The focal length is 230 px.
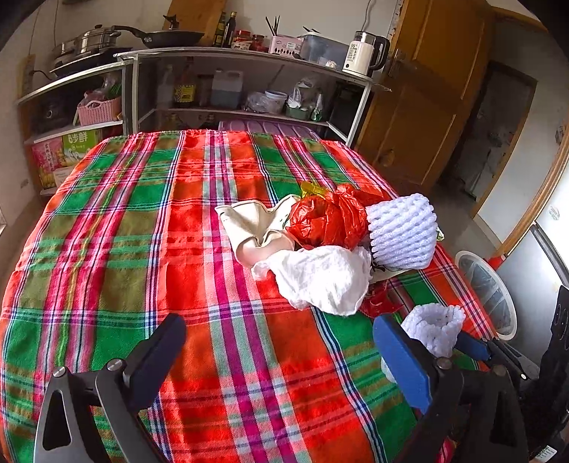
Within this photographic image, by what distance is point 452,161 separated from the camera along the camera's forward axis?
92.79 inches

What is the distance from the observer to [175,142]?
369mm

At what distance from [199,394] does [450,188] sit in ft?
11.39

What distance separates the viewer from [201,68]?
95.3cm

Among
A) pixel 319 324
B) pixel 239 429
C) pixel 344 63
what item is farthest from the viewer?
pixel 344 63

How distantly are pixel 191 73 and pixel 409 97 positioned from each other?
1175mm

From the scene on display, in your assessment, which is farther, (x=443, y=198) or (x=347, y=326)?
(x=443, y=198)

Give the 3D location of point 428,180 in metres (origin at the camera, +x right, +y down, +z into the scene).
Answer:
(1.082, -0.401, 1.454)

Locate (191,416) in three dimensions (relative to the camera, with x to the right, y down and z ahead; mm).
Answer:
(-58, 113, 99)

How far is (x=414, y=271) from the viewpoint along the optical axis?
254 millimetres

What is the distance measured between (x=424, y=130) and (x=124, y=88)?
5.305ft

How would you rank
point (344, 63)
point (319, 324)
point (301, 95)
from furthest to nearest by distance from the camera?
point (301, 95), point (344, 63), point (319, 324)

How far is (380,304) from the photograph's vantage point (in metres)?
0.19

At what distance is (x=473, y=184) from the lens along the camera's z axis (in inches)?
106.88

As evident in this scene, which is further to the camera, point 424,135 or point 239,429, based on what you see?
point 424,135

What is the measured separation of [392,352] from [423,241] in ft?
0.35

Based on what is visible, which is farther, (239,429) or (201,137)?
(201,137)

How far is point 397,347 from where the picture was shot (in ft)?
0.26

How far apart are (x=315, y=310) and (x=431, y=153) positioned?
1.61 m

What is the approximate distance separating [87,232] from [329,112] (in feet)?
4.57

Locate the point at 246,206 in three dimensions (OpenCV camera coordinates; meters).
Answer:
(-0.040, -0.026, 0.239)

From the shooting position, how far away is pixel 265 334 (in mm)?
158

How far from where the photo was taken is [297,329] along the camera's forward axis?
0.553 ft
